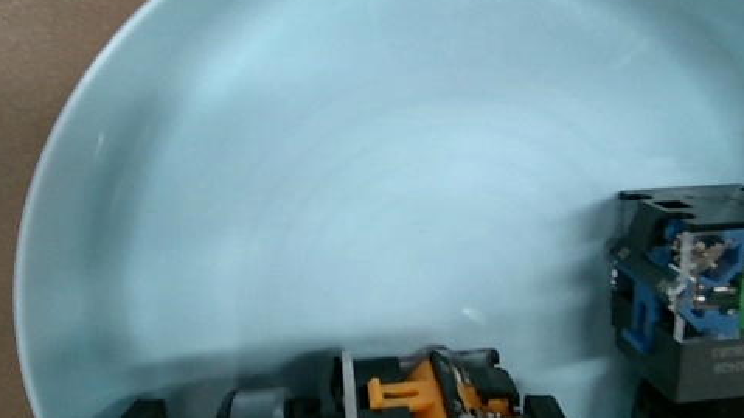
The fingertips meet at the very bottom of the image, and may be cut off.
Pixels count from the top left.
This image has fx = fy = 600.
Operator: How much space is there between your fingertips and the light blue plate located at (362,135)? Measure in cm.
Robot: 7.8 cm
